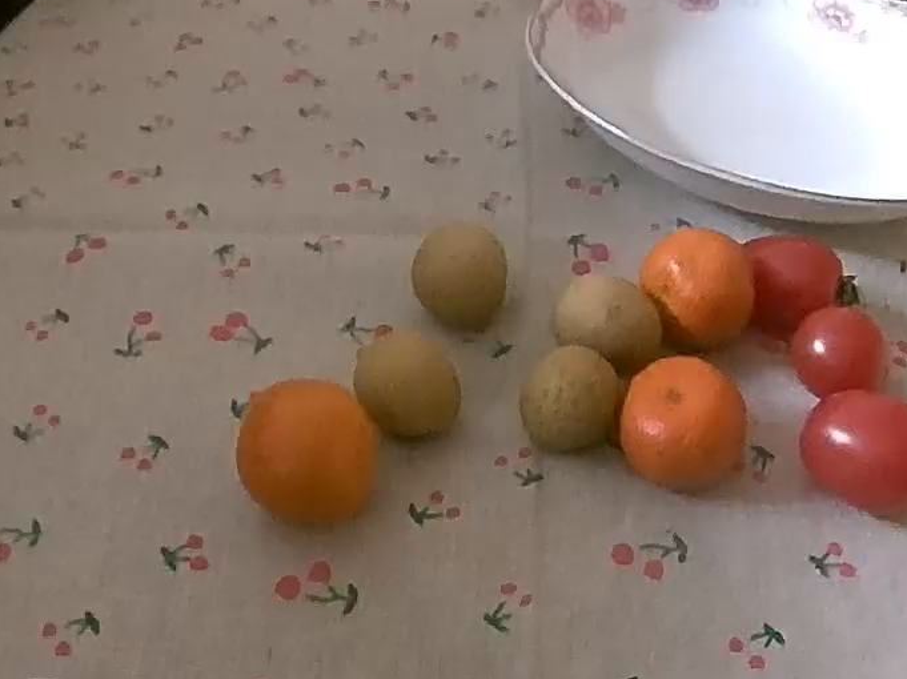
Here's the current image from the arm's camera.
which of the white floral plate and the mandarin @ (306,442) does the camera see from farther away Answer: the white floral plate
In this image, is the mandarin @ (306,442) narrower than 5 centimetres? Write 1 for yes and 0 for no. Answer: 1
